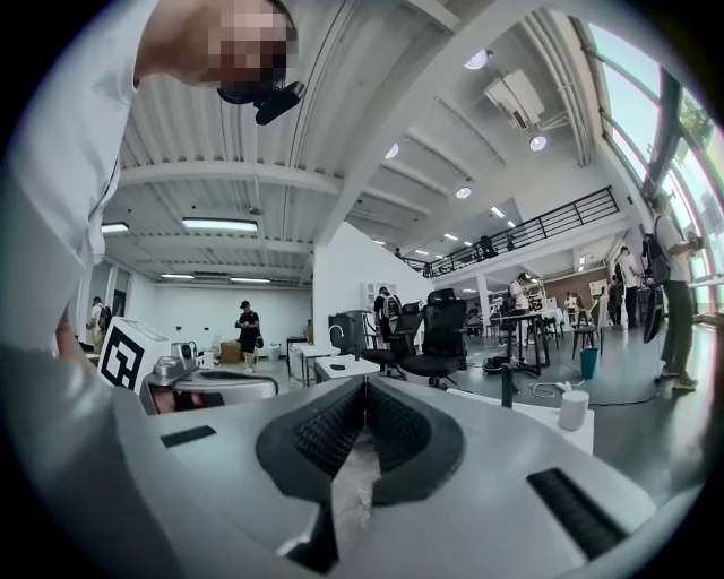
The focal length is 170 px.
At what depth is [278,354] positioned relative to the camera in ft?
17.576

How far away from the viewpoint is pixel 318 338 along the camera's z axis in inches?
117.83

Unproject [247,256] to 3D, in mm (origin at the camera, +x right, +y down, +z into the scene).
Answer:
(-3094, -913, 3863)

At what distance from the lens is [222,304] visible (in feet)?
15.758

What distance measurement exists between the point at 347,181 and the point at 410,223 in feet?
24.775

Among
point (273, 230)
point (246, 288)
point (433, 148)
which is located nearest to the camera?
point (273, 230)

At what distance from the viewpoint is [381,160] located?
4.753 ft

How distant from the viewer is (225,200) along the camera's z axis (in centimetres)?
192.1

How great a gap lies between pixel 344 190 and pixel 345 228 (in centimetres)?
273.1

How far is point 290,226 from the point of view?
2.900m

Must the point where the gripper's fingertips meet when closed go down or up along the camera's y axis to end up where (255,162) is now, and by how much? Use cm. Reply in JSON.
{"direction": "up", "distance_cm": 134.3}

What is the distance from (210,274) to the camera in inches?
172.58

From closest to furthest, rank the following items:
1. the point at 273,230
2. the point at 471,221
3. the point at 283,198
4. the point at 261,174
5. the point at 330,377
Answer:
the point at 330,377 < the point at 261,174 < the point at 283,198 < the point at 273,230 < the point at 471,221

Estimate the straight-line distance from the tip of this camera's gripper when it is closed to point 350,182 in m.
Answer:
2.074

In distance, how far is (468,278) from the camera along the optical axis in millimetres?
6224

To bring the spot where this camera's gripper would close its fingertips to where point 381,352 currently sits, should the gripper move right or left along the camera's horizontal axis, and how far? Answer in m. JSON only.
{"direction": "right", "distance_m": 0.189}

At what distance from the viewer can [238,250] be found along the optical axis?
348.4 cm

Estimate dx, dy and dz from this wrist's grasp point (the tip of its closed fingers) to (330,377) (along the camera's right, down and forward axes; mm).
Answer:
(-257, 590, 1075)

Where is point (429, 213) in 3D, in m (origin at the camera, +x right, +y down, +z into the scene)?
(3.134, -3.880, 7.750)

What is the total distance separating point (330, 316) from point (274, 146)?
2609 millimetres

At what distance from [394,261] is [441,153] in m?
3.990

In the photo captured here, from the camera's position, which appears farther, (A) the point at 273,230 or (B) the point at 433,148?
(B) the point at 433,148

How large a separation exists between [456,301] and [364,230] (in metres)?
7.552

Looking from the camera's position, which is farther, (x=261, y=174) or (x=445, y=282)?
(x=445, y=282)

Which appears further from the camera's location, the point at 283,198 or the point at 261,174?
the point at 283,198

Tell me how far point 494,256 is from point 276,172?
273.03 inches

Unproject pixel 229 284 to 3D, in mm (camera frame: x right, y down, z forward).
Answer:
(-4661, -230, 4881)
